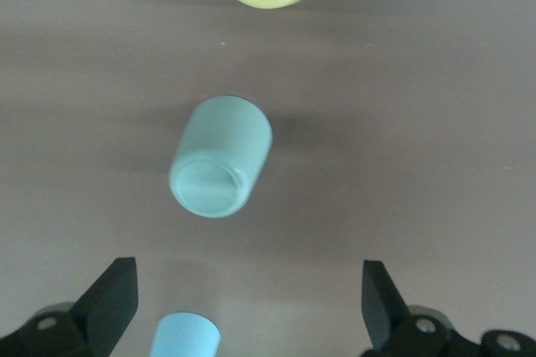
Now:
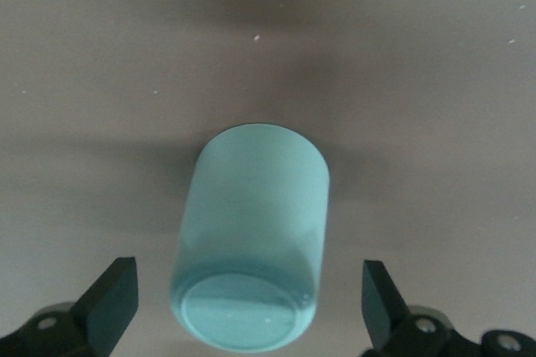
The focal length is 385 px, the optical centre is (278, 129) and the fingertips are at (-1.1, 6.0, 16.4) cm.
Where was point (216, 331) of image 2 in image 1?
[196, 201]
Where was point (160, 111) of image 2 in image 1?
[164, 88]
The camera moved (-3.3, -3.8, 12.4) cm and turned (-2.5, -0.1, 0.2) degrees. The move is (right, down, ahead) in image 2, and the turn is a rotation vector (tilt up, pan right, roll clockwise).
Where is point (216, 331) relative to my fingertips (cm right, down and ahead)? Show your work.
In image 1: (196, 201)
Lens distortion: small
With the camera's turn undone = (196, 201) rotated by (2.5, 0.1, -0.2) degrees = (198, 184)
Disparity in y = 184 - 331 = -147 px
Pixels from centre = 184 - 129 = 55 px
Depth = (focal length * move down - pixels from centre * move ahead) / disparity = (385 * (-3.8) - 55 * 12.4) / (-147) = (-1463 - 682) / (-147) = -2145 / (-147) = 14.6 cm
Right of the camera = (x - centre x) * depth / focal length = (216 - 278) * 14.6 / 385 = -2.4 cm
Down from the camera = (y - centre y) * depth / focal length = (331 - 129) * 14.6 / 385 = 7.7 cm
Offset = (right, down, depth) - fingertips = (-2.4, 7.7, 14.6) - (-1.1, 6.0, 16.4) = (-1.3, 1.7, -1.8) cm
Would closing now pinch that exact spot? maybe
